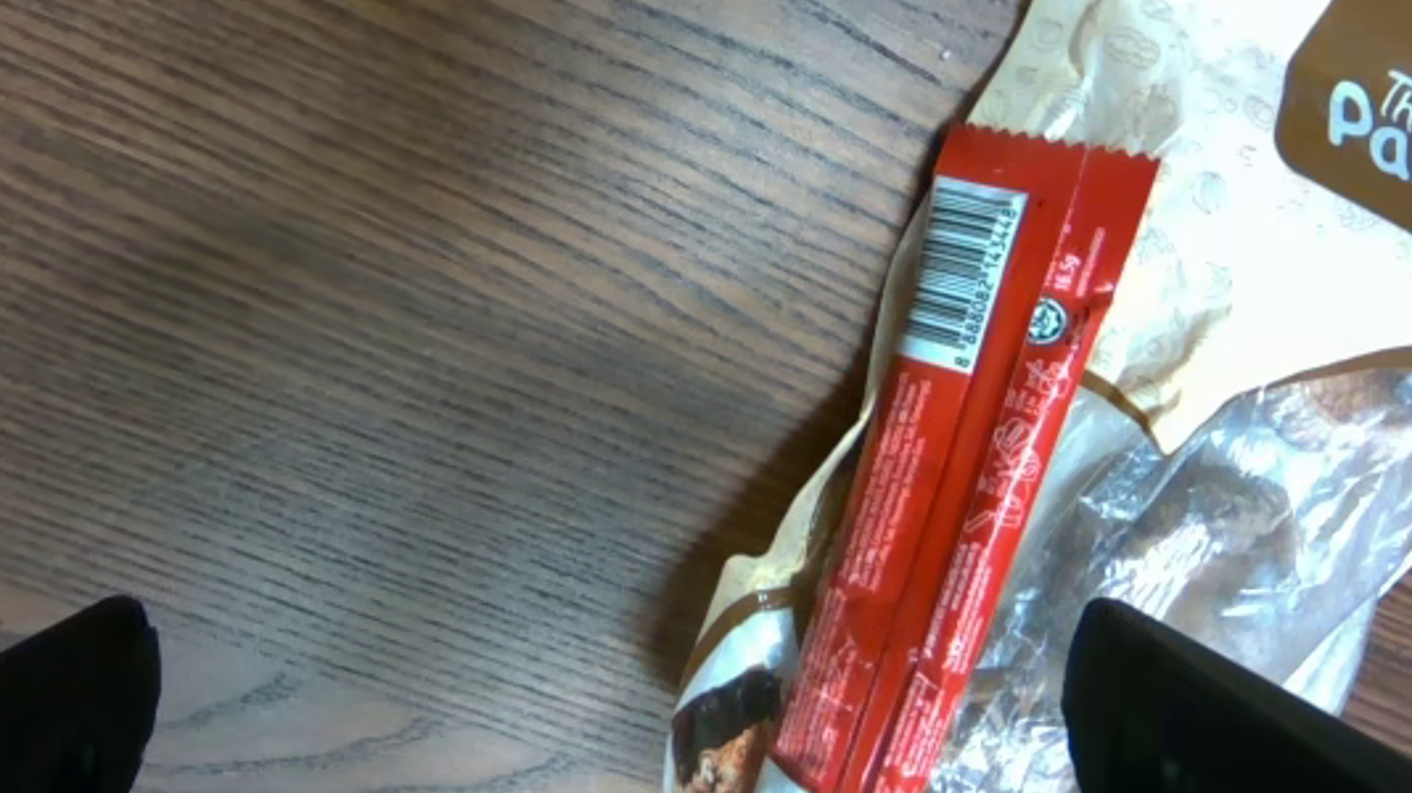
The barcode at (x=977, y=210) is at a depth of 14.9 cm.
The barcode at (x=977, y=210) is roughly 1.3 cm across.
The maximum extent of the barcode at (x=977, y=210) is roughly 3.2 cm.
